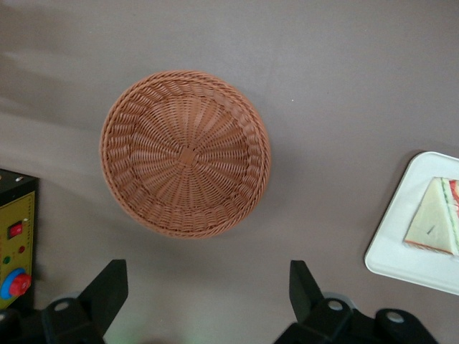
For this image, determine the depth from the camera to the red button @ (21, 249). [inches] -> approximately 21.4 inches
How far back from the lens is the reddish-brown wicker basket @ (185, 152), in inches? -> approximately 20.0 inches
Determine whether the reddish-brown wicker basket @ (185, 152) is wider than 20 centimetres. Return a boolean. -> true
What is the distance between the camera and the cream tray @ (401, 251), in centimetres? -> approximately 56.3 centimetres
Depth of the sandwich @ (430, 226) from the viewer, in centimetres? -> approximately 49.5 centimetres
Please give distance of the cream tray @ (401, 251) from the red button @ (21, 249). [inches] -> approximately 29.9 inches
